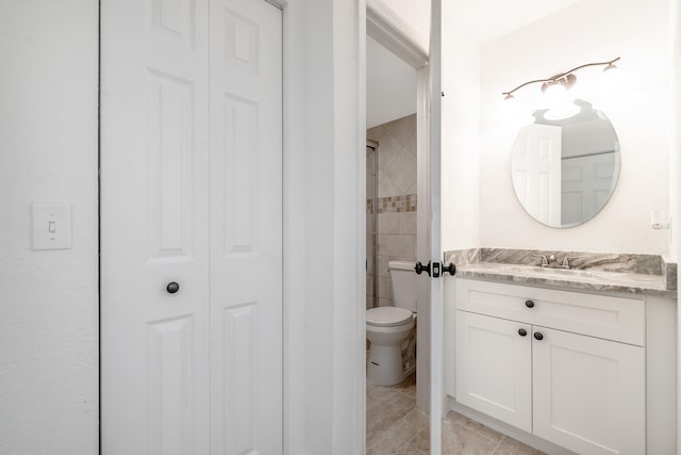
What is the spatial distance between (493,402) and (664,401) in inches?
27.2

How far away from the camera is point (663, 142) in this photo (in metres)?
1.51

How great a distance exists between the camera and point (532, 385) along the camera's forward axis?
4.75ft

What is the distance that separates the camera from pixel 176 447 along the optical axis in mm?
919

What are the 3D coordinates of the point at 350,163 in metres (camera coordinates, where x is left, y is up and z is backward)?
(-0.04, 0.27, -1.20)

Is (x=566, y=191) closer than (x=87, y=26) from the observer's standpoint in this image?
No

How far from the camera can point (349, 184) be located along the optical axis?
1205 millimetres

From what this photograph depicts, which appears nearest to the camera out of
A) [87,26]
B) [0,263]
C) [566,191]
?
[0,263]

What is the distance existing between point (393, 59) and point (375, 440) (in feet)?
7.95

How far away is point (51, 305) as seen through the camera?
2.28ft

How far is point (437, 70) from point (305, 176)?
0.66 meters

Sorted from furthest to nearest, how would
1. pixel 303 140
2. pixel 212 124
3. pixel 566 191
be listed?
pixel 566 191 → pixel 303 140 → pixel 212 124

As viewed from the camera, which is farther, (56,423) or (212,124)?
(212,124)

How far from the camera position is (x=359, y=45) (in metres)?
1.21

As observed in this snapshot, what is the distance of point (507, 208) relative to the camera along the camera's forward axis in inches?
80.7

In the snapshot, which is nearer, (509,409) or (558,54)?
(509,409)

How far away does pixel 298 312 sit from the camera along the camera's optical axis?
48.6 inches

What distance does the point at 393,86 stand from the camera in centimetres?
247

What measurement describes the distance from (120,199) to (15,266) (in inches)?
10.4

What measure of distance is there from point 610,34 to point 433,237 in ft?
5.84

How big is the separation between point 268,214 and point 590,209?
188 centimetres

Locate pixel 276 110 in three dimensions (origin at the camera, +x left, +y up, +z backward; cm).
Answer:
(27, 49, -119)

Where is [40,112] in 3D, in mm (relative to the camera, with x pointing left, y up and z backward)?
(720, 276, -687)
